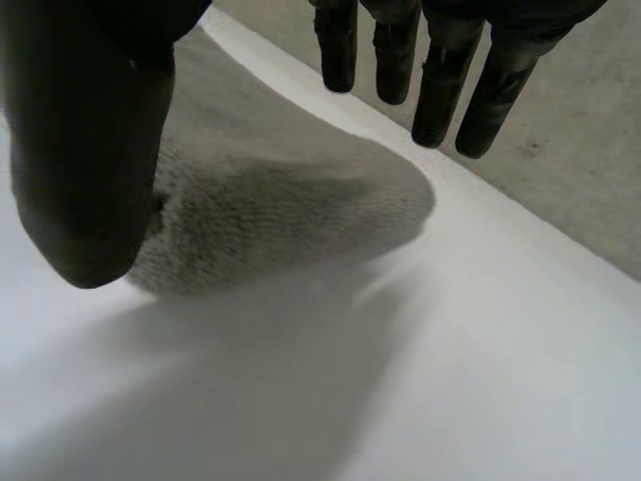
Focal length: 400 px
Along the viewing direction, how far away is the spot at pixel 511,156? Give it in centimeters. 57.2cm
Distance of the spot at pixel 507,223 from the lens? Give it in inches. 18.8in
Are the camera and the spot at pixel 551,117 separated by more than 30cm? yes
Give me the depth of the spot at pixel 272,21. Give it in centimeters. 74.5cm
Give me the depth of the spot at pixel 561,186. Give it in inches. 21.5in
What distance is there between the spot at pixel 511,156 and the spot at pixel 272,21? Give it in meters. 0.500m
